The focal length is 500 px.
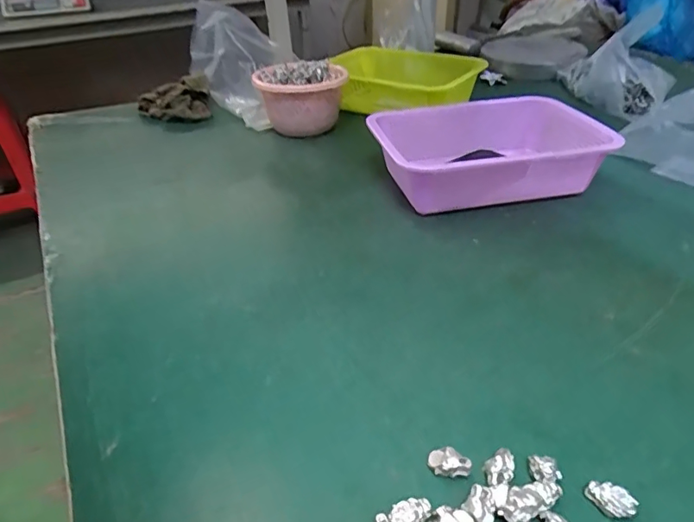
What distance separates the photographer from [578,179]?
589 millimetres

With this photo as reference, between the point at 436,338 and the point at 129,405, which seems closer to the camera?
the point at 129,405

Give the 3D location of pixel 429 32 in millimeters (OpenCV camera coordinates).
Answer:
(176, -487, 1075)

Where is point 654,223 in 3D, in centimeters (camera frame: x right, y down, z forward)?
(33.5, -4.1, 54.9)

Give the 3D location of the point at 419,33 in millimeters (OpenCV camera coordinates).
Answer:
(149, -465, 1030)

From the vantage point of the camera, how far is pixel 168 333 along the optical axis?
0.425m

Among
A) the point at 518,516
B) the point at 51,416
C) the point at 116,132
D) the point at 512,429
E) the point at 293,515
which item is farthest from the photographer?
the point at 51,416

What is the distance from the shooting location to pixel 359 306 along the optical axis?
0.466m

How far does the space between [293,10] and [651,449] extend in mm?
2018

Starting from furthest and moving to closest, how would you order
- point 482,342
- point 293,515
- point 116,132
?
1. point 116,132
2. point 482,342
3. point 293,515

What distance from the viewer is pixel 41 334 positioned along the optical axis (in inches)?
55.94

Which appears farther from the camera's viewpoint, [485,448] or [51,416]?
[51,416]

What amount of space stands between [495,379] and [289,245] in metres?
0.259

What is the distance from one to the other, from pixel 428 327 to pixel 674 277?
0.244 metres

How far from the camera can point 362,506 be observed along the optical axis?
0.302 meters

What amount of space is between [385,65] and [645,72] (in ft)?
1.483

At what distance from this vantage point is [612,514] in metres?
0.286

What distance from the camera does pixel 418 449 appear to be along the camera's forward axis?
0.333 metres

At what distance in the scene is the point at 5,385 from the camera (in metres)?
1.306

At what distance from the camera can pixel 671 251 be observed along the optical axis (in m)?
0.508

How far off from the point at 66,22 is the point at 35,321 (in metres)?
0.837

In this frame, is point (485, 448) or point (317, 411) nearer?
point (485, 448)

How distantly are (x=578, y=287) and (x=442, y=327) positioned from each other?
0.144m
